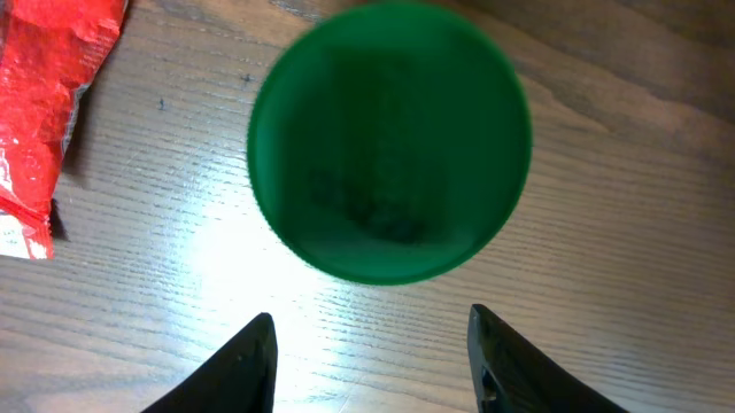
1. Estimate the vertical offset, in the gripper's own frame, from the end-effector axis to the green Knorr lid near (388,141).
Up by 50 mm
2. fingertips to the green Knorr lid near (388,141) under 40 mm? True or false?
False
